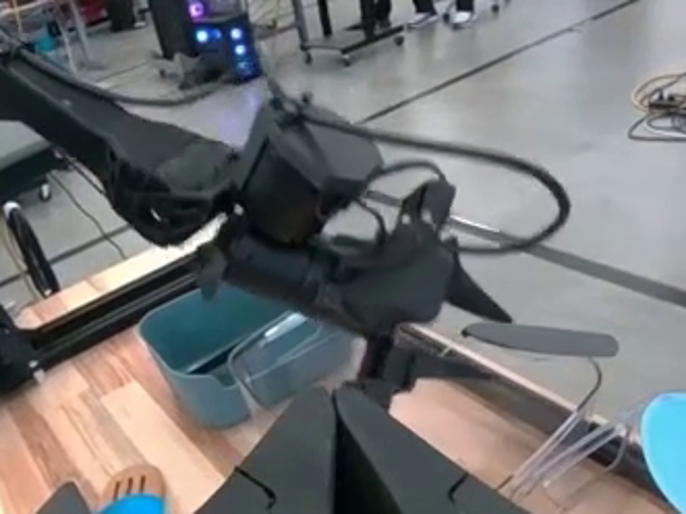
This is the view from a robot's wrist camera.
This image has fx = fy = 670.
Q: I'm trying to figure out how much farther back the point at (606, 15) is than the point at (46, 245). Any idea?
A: 67.6 in.
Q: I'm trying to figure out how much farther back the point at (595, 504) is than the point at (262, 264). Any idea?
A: 3.1 in.
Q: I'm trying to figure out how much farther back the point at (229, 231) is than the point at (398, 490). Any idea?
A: 14.3 in.
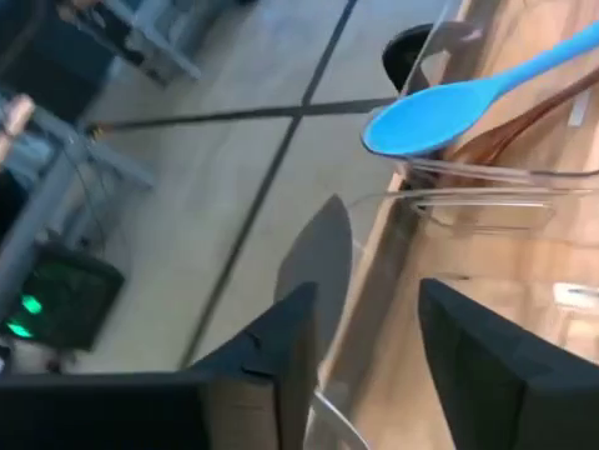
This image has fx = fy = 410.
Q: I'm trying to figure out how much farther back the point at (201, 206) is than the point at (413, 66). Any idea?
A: 74.6 in.
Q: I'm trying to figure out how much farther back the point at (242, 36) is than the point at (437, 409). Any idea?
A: 105.4 in.
